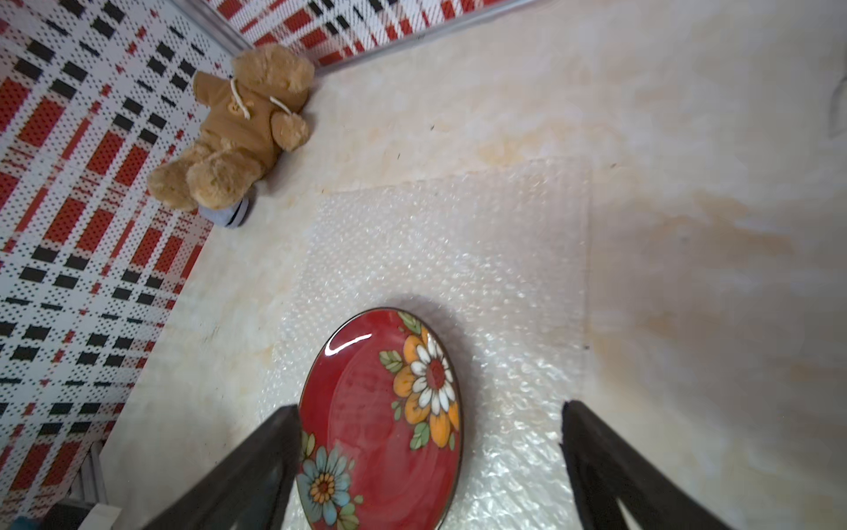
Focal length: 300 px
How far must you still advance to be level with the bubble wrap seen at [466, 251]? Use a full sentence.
The remaining forward travel before the fingers are even with the bubble wrap seen at [466, 251] is 166 mm.

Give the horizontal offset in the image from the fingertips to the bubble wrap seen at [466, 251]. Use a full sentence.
Seen from the wrist camera, the bubble wrap seen at [466, 251] is offset from the fingertips by 34 mm right.

